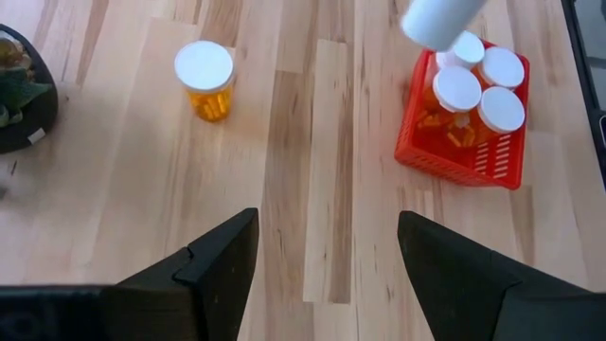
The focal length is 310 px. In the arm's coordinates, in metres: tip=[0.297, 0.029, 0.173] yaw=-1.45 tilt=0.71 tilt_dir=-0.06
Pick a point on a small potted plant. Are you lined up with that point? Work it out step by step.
Small potted plant: at (28, 90)
Spot straight below the gripper: (287, 262)
Error right in the image ≈ -0.182 m
Error up in the image ≈ 0.101 m
Image right, in the arm's axes = (cos(yaw), sin(yaw)) = (cos(-1.45), sin(-1.45)) = (0.121, -0.993)
Image up, in the arm's axes = (-sin(yaw), cos(yaw)) = (0.993, 0.121)
Move = error right × image right + error up × image up = -0.182 × (0.121, -0.993) + 0.101 × (0.993, 0.121) = (0.078, 0.193) m
Target = tip + move = (0.297, 0.029) + (0.078, 0.193) = (0.375, 0.222) m
Length of the move = √(0.078² + 0.193²) = 0.208 m
Lined up (within 0.02 m)? 0.208 ≥ 0.02, so no
